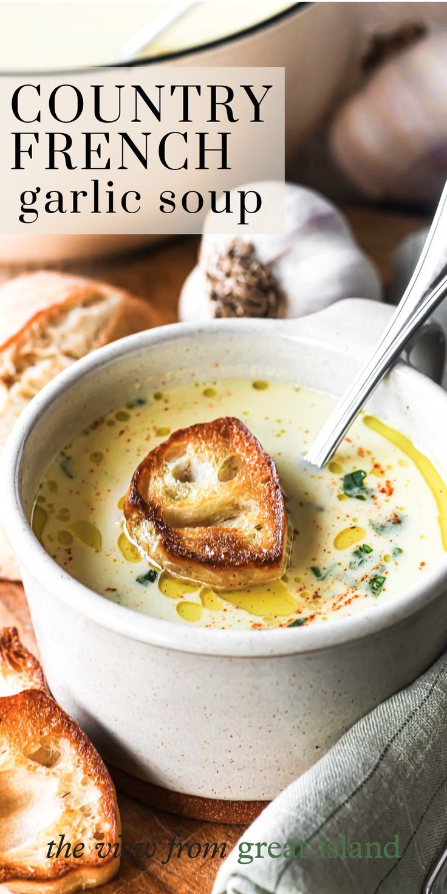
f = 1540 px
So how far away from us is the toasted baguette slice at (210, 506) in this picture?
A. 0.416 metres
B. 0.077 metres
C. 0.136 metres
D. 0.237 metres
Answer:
A. 0.416 metres
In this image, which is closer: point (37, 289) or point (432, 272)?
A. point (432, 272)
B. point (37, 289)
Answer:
A. point (432, 272)
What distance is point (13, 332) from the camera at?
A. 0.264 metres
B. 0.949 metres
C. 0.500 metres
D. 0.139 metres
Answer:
C. 0.500 metres
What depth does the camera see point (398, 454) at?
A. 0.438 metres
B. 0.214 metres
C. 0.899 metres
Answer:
A. 0.438 metres
